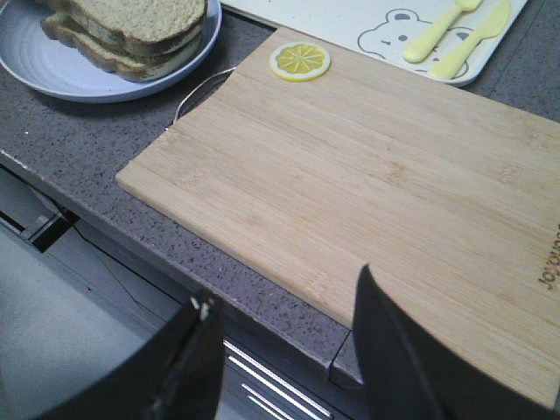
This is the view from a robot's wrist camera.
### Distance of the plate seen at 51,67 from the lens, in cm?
45.1

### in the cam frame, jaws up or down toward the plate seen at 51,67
up

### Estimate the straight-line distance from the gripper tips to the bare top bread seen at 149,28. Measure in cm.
36.5

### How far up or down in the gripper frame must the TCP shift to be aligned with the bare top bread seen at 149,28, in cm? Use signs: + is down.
-7.9

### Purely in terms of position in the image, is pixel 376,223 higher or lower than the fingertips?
higher

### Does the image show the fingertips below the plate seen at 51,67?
yes

